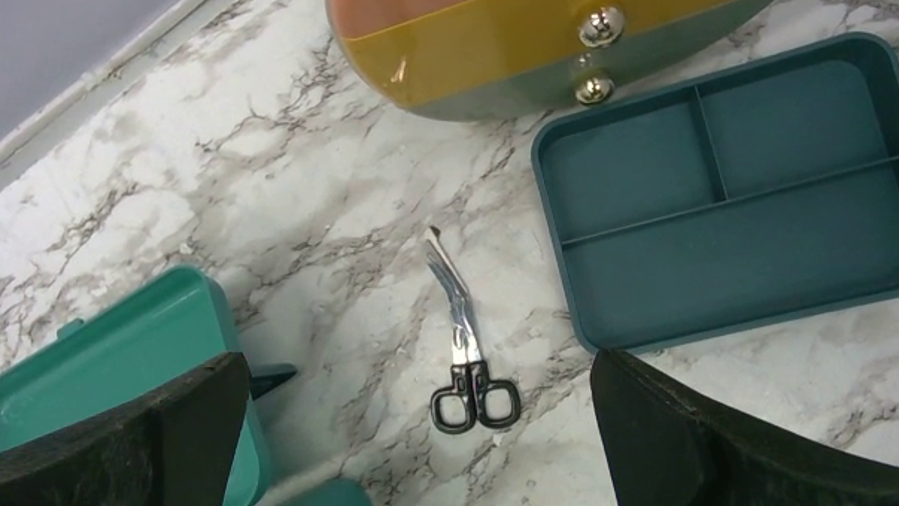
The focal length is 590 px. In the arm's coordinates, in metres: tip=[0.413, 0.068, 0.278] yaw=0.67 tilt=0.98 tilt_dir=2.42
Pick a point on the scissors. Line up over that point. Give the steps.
Scissors: at (470, 388)
Spot straight below the gripper: (527, 346)
Error right in the image ≈ -0.039 m
Error up in the image ≈ -0.029 m
Image right, in the arm's axes = (cos(yaw), sin(yaw)) = (cos(0.67), sin(0.67)) = (0.784, 0.621)
Image up, in the arm's axes = (-sin(yaw), cos(yaw)) = (-0.621, 0.784)
Move = error right × image right + error up × image up = -0.039 × (0.784, 0.621) + (-0.029) × (-0.621, 0.784) = (-0.013, -0.047) m
Target = tip + move = (0.413, 0.068) + (-0.013, -0.047) = (0.400, 0.021) m
Distance to move = √((-0.013)² + (-0.047)²) = 0.049 m
Lined up before moving (within 0.02 m)? 0.049 ≥ 0.02, so no
